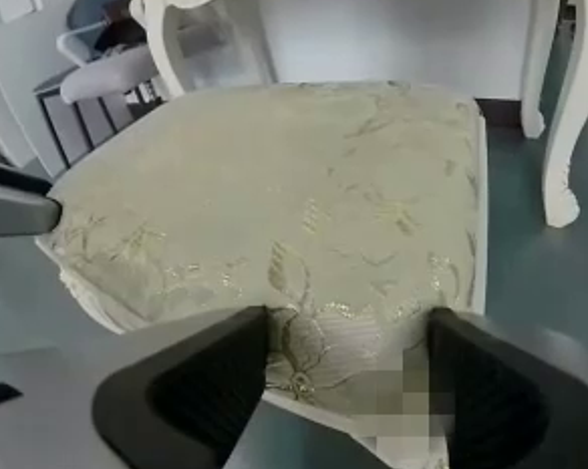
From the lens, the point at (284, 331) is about 11.8 cm away.
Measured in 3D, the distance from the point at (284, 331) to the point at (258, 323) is 1.1 cm.
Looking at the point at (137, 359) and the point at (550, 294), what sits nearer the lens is the point at (137, 359).
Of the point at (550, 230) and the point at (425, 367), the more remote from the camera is the point at (550, 230).
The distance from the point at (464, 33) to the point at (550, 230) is 59.9 cm.
